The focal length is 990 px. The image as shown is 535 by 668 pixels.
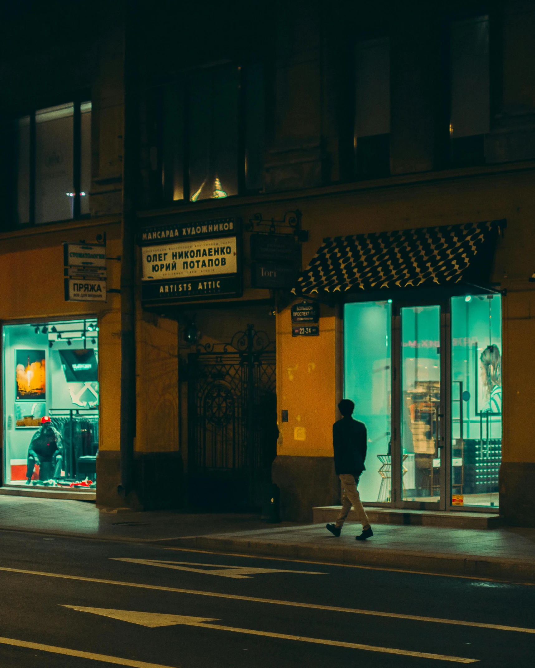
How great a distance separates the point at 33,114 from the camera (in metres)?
20.8

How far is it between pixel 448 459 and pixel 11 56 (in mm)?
12725

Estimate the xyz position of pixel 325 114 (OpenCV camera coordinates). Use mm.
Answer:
(932, -3556, 16094)

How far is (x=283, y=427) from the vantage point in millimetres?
16406

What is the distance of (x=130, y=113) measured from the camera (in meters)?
18.1

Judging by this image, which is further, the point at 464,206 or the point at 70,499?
the point at 70,499

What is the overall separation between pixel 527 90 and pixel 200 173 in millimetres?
6483

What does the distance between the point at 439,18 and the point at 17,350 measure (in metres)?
10.9

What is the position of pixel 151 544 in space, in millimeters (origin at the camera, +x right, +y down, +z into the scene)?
(-1585, 2883, 13609)

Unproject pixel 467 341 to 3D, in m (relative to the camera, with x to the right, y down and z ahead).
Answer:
(2.97, 0.11, 14.77)

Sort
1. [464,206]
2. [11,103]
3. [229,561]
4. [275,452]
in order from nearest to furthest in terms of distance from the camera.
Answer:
[229,561] < [464,206] < [275,452] < [11,103]

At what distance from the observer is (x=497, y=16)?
14.6 m

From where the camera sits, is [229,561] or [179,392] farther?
[179,392]

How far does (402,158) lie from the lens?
605 inches

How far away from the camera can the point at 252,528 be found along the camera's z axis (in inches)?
589

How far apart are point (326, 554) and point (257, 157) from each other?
7.92m

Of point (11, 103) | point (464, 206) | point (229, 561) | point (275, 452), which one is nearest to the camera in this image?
point (229, 561)

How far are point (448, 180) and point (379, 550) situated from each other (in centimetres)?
585

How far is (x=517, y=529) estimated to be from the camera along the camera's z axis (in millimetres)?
13555

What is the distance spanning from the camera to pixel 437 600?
899 cm

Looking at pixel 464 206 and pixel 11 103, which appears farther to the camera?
pixel 11 103

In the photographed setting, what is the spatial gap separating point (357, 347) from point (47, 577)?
7048mm

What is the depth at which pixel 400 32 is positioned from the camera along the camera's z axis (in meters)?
15.4
